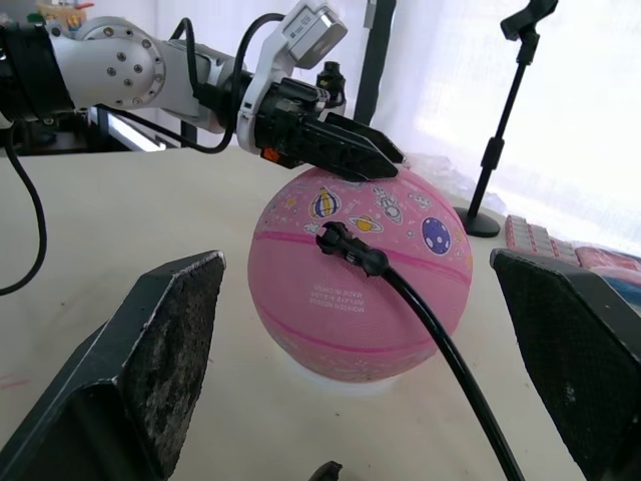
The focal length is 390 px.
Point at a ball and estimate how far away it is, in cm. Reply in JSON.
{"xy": [337, 320], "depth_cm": 24.8}
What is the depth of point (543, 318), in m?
0.079
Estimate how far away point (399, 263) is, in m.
0.246
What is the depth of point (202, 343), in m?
0.085
